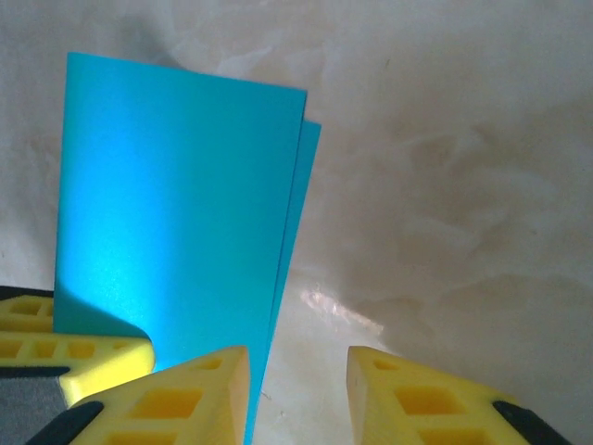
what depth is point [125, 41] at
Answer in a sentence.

Point [125, 41] sits about 0.135 m away.

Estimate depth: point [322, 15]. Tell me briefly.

Estimated at 0.091 m.

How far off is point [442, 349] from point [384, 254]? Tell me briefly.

Just about 0.028 m.

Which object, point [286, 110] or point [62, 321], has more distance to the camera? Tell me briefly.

Probably point [62, 321].

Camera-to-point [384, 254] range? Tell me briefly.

Depth: 0.095 m.

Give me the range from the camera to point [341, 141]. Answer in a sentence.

I'd estimate 0.095 m.

